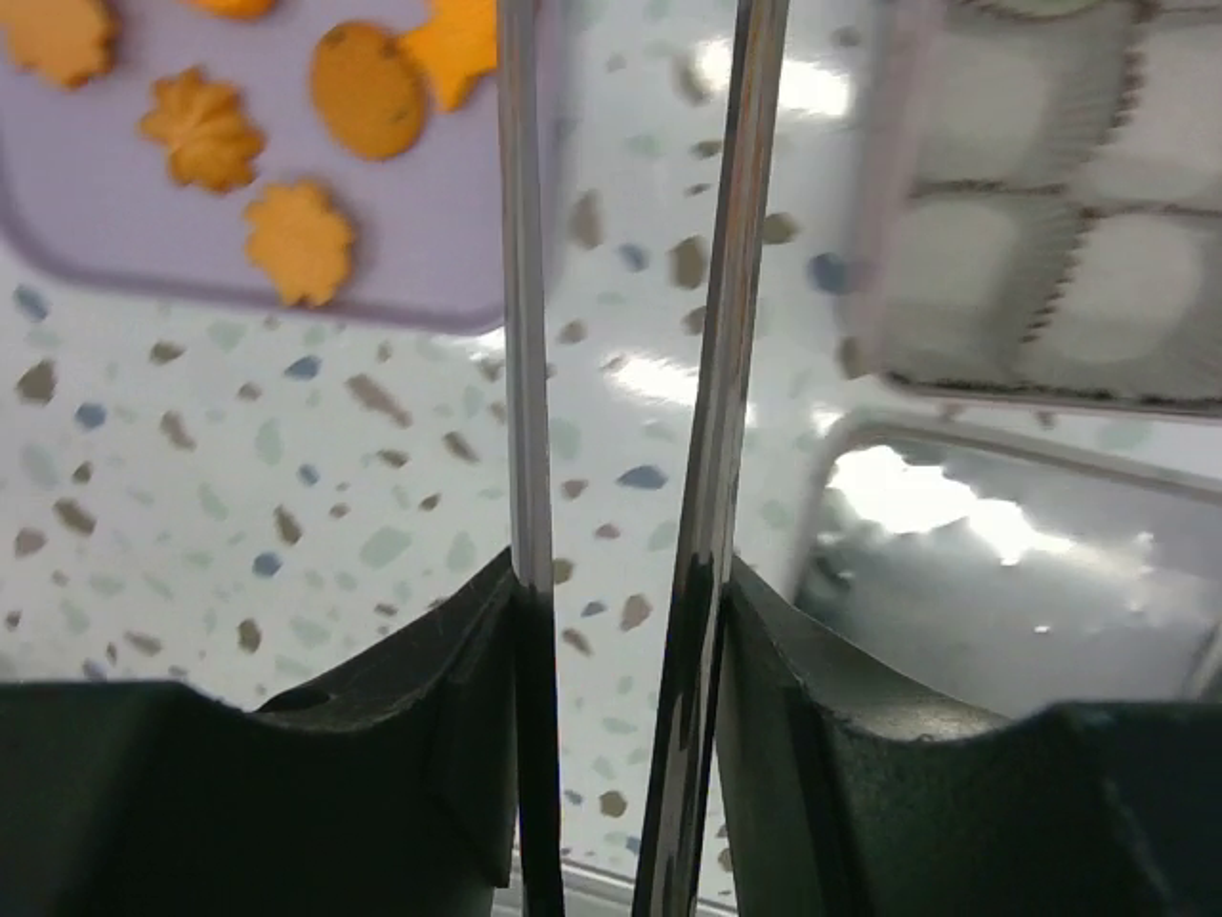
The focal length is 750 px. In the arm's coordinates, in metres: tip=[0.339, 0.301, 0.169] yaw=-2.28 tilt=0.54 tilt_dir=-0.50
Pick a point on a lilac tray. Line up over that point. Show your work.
Lilac tray: pixel (90, 209)
Going straight down, the gripper lands at: (673, 382)
Error right in the image ≈ -0.230 m
Error up in the image ≈ 0.065 m
Image right, in the arm's axes = (cos(yaw), sin(yaw)) = (cos(-2.28), sin(-2.28)) = (-0.651, -0.759)
Image up, in the arm's axes = (-sin(yaw), cos(yaw)) = (0.759, -0.651)
Move = error right × image right + error up × image up = -0.230 × (-0.651, -0.759) + 0.065 × (0.759, -0.651) = (0.199, 0.132) m
New position = tip + move = (0.339, 0.301) + (0.199, 0.132) = (0.538, 0.433) m
Distance to move = √(0.199² + 0.132²) = 0.239 m
Lined up before the move (within 0.02 m)? 0.239 ≥ 0.02, so no
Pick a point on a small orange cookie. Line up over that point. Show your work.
Small orange cookie: pixel (298, 243)
Going straight down, the gripper lands at: (673, 382)
Error right in the image ≈ -0.136 m
Error up in the image ≈ 0.053 m
Image right, in the arm's axes = (cos(yaw), sin(yaw)) = (cos(-2.28), sin(-2.28)) = (-0.651, -0.759)
Image up, in the arm's axes = (-sin(yaw), cos(yaw)) = (0.759, -0.651)
Move = error right × image right + error up × image up = -0.136 × (-0.651, -0.759) + 0.053 × (0.759, -0.651) = (0.129, 0.069) m
New position = tip + move = (0.339, 0.301) + (0.129, 0.069) = (0.468, 0.370) m
Distance to move = √(0.129² + 0.069²) = 0.146 m
Lined up before the move (within 0.02 m)? 0.146 ≥ 0.02, so no
